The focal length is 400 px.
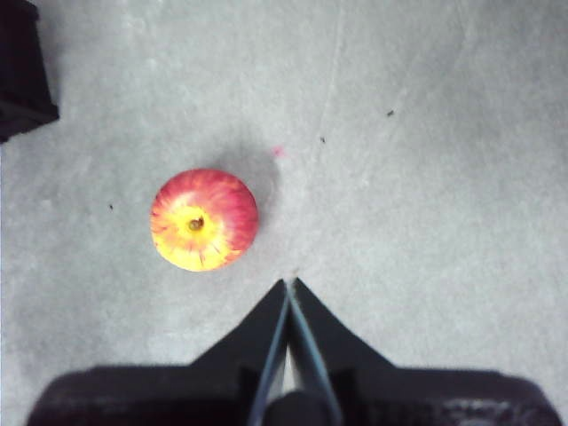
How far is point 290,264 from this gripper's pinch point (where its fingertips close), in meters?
0.18

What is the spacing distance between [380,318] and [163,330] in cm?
18.3

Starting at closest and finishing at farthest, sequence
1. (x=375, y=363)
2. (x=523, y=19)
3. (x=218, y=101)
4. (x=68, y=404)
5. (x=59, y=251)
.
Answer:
(x=68, y=404)
(x=375, y=363)
(x=523, y=19)
(x=218, y=101)
(x=59, y=251)

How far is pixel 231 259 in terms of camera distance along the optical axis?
0.920ft

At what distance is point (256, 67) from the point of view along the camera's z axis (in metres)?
0.33

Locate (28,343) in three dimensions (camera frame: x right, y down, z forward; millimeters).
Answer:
(-250, 126, 383)

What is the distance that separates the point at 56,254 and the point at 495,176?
0.38 meters

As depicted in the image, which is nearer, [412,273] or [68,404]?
[68,404]

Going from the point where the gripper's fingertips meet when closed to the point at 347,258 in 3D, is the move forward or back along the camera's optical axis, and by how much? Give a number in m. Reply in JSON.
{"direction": "forward", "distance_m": 0.169}

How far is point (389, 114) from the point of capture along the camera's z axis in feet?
0.98

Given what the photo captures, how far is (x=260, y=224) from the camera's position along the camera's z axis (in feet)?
1.06

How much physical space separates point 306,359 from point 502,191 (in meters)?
0.23

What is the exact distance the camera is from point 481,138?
0.924ft

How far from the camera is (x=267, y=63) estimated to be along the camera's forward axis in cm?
32.8

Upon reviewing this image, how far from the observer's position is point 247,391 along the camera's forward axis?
0.06m

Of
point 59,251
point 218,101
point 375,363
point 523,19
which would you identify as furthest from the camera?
point 59,251

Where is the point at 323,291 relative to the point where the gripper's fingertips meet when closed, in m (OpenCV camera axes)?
(0.025, 0.035, 0.173)

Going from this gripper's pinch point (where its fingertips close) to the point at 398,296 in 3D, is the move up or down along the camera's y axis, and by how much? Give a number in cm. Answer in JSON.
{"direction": "down", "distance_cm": 3.6}

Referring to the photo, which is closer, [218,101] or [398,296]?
[398,296]

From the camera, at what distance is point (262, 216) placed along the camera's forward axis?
32.4cm

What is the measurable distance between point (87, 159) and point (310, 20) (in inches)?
9.21

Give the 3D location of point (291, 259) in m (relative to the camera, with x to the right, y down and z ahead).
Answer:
(0.000, 0.038, 0.315)

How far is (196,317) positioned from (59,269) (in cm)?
14.7

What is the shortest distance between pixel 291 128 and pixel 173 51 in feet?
0.43

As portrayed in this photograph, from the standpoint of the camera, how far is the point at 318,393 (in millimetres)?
83

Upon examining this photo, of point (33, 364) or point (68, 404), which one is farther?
point (33, 364)

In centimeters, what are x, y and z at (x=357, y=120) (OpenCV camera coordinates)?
(5.1, -7.0, 30.6)
